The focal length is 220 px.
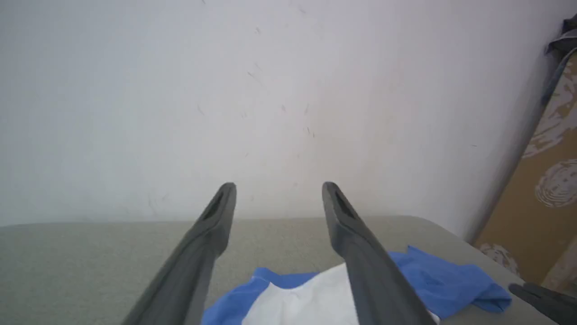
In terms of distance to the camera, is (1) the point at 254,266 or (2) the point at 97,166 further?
(2) the point at 97,166

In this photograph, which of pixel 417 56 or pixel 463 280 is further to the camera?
pixel 417 56

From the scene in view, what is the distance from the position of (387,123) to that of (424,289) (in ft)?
1.478

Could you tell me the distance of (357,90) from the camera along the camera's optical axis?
0.603 metres

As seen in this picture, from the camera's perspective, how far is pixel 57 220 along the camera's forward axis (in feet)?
1.690

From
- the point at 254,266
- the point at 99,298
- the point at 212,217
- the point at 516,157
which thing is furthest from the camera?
the point at 516,157

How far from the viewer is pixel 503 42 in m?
0.675

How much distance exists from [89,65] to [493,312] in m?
0.869

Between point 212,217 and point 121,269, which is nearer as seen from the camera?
point 212,217

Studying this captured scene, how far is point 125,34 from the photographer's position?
17.07 inches

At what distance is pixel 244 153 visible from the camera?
1.913 ft

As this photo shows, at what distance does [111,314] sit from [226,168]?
37.7 cm

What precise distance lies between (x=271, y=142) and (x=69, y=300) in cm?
45.7

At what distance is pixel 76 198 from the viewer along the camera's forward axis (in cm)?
51.3

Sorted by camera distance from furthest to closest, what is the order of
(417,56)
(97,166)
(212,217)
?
(417,56) → (97,166) → (212,217)

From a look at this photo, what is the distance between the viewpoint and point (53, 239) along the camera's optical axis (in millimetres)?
339

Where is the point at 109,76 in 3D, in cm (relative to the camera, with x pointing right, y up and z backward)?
(-37.0, 16.8, -45.1)

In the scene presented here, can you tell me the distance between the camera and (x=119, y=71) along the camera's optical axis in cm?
45.3

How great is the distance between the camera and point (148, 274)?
30.1cm

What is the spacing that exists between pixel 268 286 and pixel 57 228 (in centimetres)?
38.0

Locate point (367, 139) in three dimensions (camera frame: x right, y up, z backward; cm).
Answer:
(24.0, 5.3, -66.5)

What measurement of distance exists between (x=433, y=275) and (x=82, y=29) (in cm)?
80.9

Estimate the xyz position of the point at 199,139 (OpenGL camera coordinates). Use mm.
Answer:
(-212, 42, -543)
